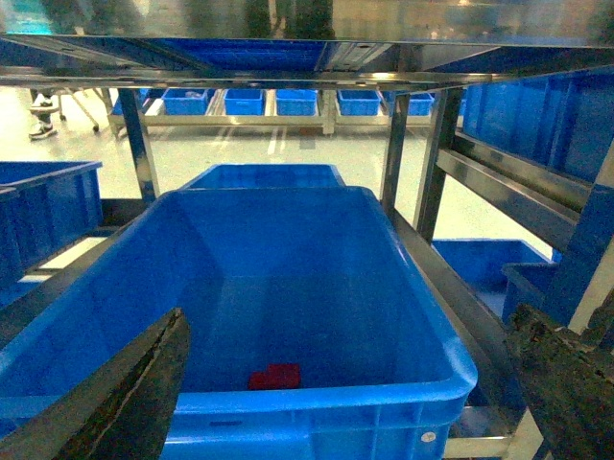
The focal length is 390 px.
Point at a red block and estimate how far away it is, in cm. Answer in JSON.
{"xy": [274, 377], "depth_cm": 43.5}
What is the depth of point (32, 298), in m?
0.583
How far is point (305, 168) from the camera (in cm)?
106.8
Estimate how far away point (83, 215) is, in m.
1.002
